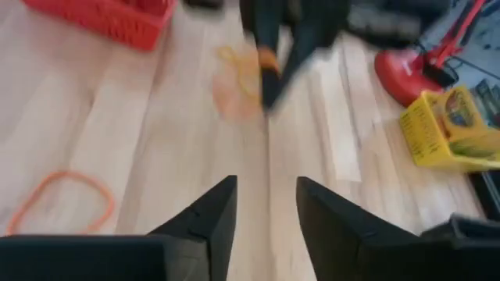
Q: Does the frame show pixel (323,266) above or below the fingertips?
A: below
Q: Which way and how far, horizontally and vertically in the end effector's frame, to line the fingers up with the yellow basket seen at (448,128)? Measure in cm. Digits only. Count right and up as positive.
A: (+27.2, -5.1)
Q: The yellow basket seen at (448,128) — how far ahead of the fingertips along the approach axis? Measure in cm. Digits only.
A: 24.2
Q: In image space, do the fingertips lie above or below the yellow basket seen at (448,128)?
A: below
